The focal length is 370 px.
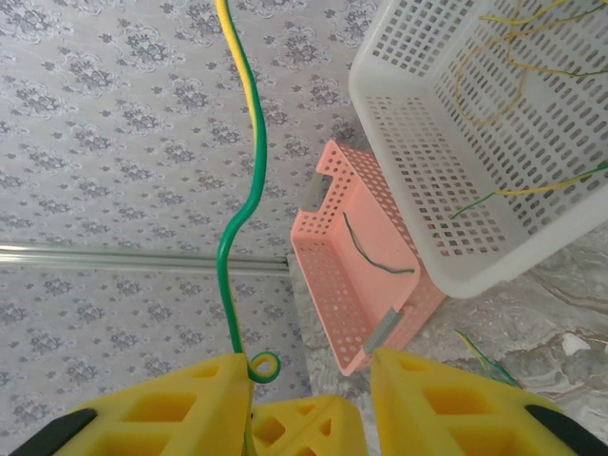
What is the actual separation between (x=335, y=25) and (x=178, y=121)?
0.273 meters

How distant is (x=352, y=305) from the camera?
598 mm

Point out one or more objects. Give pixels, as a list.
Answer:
- dark green strand (366, 256)

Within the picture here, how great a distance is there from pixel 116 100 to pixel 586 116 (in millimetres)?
560

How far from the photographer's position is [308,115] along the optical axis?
610 millimetres

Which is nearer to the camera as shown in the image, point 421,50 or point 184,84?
point 421,50

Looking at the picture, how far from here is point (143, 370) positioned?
710 mm

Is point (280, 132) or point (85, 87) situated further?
point (280, 132)

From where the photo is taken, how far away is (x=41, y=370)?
646 millimetres

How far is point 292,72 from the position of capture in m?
0.540

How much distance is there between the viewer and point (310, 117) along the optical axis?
2.009 feet

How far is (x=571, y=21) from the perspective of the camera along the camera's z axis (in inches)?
13.25

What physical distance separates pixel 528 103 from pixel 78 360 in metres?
0.802

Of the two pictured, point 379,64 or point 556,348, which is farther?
point 379,64

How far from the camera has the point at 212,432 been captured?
0.064 m

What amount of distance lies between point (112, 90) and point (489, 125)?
0.490 meters

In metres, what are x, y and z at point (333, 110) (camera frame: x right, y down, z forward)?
(0.047, -0.194, 0.610)

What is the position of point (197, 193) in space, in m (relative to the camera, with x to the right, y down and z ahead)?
(-0.208, -0.068, 0.713)
